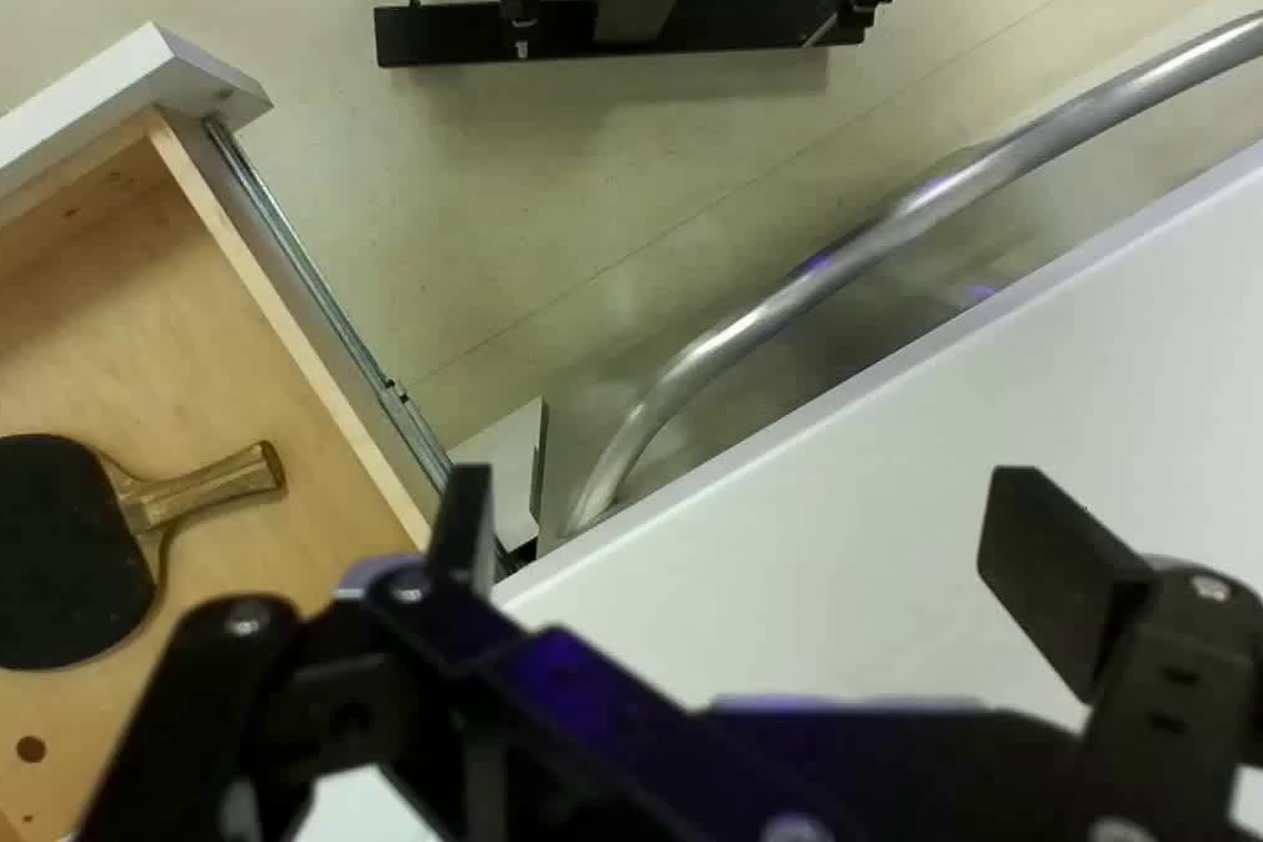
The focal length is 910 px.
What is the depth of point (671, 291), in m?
1.287
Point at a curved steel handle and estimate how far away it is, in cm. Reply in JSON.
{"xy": [817, 273], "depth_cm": 51.5}
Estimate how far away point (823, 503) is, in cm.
43.2
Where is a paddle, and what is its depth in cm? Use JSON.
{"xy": [27, 554], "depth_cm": 57.6}
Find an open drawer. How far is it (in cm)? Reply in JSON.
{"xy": [172, 357], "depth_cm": 56.8}
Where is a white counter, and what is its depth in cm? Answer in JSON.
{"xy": [943, 409], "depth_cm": 43.0}
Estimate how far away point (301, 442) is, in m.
0.580
